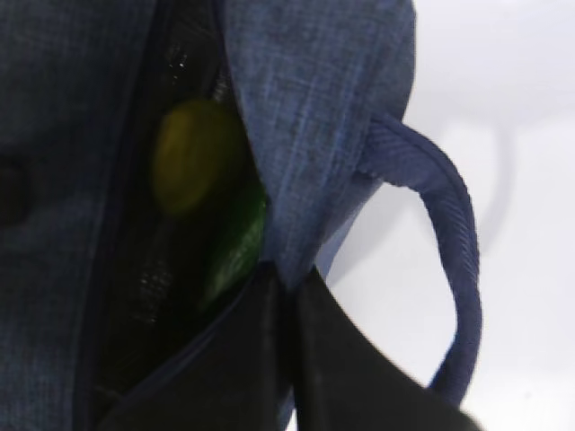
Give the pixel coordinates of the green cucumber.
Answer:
(235,243)

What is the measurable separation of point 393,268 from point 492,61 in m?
0.170

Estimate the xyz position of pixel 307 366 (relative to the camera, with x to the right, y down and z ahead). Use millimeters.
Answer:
(3, 28, 73)

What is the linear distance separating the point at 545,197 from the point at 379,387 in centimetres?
29.1

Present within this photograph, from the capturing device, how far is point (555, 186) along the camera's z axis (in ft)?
1.001

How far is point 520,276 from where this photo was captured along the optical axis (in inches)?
11.77

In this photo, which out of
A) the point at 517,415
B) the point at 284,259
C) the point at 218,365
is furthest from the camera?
the point at 517,415

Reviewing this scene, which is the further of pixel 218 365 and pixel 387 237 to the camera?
pixel 387 237

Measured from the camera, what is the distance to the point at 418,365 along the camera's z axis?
11.84 inches

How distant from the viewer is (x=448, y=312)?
0.304 meters

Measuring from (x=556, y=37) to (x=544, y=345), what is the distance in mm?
216

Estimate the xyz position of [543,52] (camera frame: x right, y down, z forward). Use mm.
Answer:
(184, -107, 323)

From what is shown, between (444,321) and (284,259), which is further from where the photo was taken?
(444,321)

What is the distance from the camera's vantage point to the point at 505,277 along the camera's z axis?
11.84 inches

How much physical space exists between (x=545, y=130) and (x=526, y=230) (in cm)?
7.3

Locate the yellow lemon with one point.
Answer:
[193, 155]

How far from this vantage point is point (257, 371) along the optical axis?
7.0 cm

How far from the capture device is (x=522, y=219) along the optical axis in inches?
12.02

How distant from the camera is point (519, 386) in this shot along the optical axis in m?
0.287
